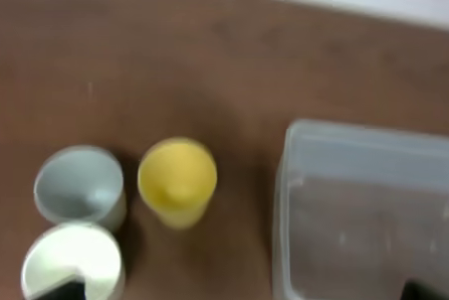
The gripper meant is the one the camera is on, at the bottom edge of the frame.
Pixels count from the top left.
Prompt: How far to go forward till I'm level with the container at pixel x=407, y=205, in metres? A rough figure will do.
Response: 0.30

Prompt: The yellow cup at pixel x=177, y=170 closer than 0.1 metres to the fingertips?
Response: No

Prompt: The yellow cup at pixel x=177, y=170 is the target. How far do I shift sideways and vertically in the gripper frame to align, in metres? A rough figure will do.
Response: left by 0.07, down by 0.07

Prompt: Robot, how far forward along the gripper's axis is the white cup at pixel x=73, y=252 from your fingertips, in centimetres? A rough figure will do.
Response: 15

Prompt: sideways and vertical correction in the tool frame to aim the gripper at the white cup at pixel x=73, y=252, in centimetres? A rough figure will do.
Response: left by 14, down by 10

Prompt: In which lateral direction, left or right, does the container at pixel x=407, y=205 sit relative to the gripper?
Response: right

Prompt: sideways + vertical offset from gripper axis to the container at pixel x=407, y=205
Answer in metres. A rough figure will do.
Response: right by 0.22, down by 0.14

